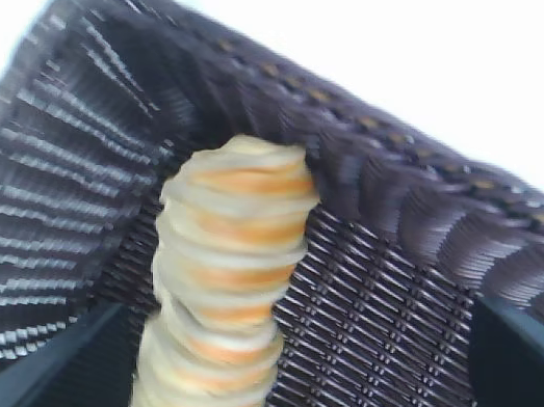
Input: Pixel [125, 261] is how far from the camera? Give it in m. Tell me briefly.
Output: That's 0.330 m.
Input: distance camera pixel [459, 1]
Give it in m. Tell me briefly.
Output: Close to 0.362 m.
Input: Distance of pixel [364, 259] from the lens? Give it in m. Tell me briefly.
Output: Somewhere near 0.320 m.
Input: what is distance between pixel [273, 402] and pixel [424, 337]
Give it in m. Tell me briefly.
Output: Best guess: 0.096 m.
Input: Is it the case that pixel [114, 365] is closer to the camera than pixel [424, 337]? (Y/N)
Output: Y.
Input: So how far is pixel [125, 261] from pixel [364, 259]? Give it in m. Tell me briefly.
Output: ~0.146 m
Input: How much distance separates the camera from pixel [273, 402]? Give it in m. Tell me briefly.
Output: Roughly 0.311 m.
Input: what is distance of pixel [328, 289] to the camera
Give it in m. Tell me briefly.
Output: It's roughly 0.320 m from the lens.
